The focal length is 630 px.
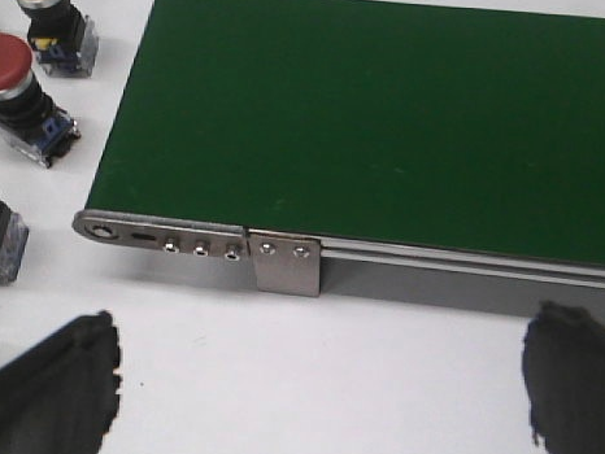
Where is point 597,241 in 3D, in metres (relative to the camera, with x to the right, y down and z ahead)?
(0.131, 0.007, 0.281)

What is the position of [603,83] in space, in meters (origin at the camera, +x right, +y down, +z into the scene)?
(0.153, -0.073, 0.320)

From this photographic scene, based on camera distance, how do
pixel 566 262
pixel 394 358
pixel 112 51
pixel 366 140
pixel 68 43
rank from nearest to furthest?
pixel 566 262
pixel 366 140
pixel 394 358
pixel 68 43
pixel 112 51

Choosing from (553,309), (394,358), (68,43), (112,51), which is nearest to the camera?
(553,309)

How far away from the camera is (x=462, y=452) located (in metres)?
0.31

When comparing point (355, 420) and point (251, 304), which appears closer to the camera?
point (355, 420)

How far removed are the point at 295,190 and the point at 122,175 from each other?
81mm

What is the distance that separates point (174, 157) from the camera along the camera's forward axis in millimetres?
305

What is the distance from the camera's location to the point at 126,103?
32.2 centimetres

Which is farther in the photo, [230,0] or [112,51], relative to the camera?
[112,51]

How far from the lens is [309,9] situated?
34.6 centimetres

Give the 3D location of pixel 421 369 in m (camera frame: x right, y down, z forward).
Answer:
(0.061, 0.073, 0.328)

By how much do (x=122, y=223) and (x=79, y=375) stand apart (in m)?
0.20

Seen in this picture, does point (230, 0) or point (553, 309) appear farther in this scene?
point (230, 0)

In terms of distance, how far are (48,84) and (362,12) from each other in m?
0.21

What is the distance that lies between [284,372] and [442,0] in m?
0.28

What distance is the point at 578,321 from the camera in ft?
0.32

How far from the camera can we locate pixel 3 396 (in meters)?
0.08

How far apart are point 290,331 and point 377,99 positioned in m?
0.13

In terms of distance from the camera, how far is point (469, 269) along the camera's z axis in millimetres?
290

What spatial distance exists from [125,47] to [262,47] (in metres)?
0.14

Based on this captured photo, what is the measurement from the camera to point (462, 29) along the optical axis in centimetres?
33.8

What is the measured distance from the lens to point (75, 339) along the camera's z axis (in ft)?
0.31
